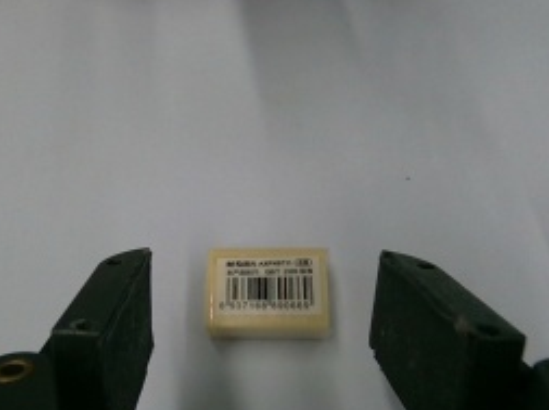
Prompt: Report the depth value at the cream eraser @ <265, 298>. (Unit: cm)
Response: I'd estimate 12.4 cm.

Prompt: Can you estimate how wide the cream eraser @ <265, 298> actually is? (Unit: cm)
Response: Probably around 3.1 cm.

